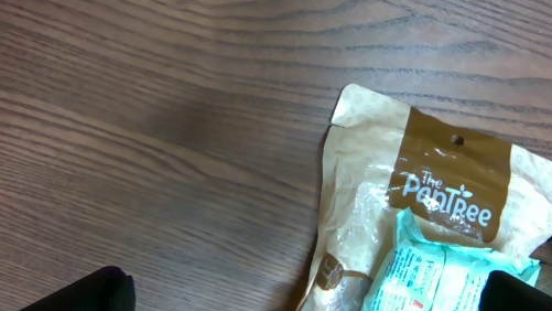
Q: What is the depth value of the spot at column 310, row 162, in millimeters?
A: ~231 millimeters
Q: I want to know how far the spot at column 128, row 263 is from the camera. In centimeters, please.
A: ~25.5 centimeters
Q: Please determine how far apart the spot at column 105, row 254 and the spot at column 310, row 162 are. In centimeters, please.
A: ~15.6 centimeters
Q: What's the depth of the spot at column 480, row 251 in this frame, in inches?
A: ~7.0 inches
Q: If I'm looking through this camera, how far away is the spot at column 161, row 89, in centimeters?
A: ~23.0 centimeters
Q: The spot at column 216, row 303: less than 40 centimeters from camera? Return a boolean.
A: True
